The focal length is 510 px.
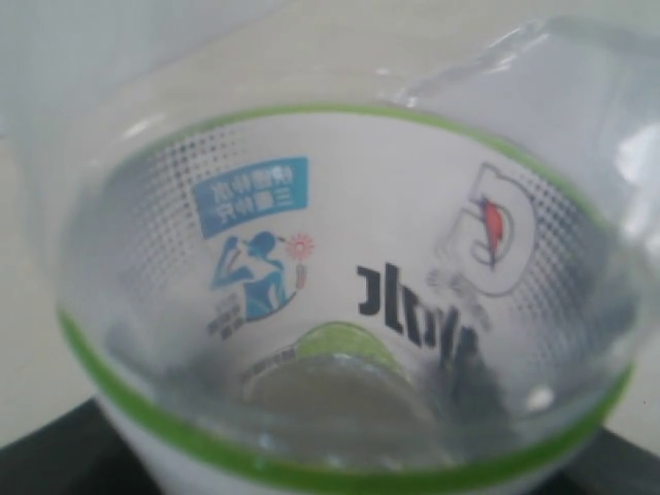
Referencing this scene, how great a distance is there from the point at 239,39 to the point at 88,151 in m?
0.179

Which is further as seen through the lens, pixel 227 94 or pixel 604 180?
pixel 227 94

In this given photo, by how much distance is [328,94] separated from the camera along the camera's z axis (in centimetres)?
37.1

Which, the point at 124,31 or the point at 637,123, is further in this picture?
the point at 124,31

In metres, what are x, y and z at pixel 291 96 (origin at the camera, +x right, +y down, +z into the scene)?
(-0.027, -0.095, 0.375)

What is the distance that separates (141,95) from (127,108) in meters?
0.020

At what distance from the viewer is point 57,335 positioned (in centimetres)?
23.8

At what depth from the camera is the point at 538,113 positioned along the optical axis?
323 millimetres

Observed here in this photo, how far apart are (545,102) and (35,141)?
0.355 metres

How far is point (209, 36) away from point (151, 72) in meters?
0.064

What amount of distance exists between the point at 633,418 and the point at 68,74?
1.366 feet

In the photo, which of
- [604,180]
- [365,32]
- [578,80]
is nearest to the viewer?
[604,180]

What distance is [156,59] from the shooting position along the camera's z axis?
1.422 ft

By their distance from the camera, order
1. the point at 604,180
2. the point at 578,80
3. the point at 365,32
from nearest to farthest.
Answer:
1. the point at 604,180
2. the point at 578,80
3. the point at 365,32

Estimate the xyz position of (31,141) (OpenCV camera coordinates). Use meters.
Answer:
(-0.216, -0.060, 0.373)

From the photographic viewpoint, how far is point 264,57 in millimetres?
427

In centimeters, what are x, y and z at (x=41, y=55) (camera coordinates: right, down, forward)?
(-20.9, -12.3, 37.4)

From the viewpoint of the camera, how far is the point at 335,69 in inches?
15.62

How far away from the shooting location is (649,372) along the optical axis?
0.626 ft

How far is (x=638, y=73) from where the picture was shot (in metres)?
0.343

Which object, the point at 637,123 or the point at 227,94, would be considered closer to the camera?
the point at 637,123

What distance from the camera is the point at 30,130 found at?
1.262 feet

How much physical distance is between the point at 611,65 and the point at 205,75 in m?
0.302
